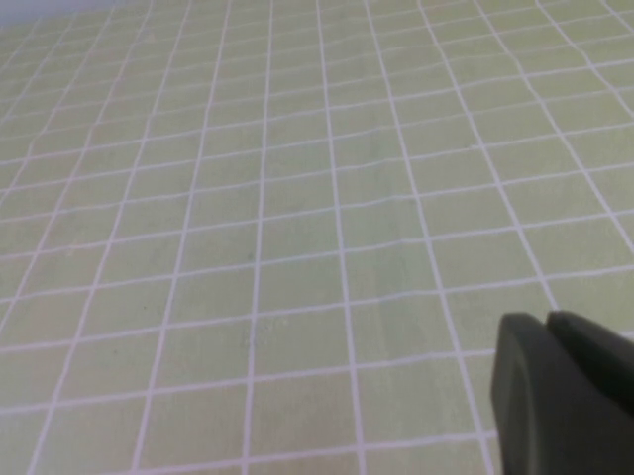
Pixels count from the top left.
Input: depth from camera for point 268,376
Use inches.
Output: Depth: 12 in.
Input: Please report the distance between the lens and point 140,338. Use inches.
Output: 13 in.
Input: depth of point 34,88
Use inches.
Output: Roughly 25 in from the viewpoint.
